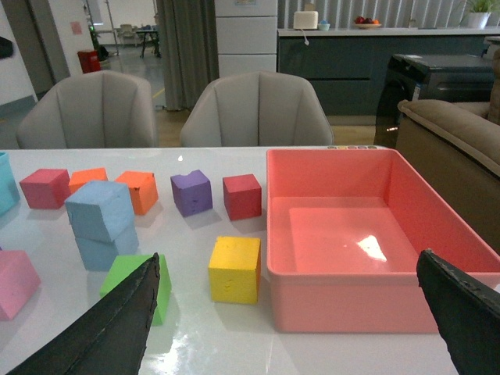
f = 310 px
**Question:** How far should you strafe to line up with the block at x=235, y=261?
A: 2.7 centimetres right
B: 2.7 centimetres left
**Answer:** B

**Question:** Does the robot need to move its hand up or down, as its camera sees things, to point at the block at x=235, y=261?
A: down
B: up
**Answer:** A

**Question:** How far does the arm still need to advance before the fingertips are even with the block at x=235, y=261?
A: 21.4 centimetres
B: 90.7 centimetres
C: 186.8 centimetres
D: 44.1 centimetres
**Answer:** A

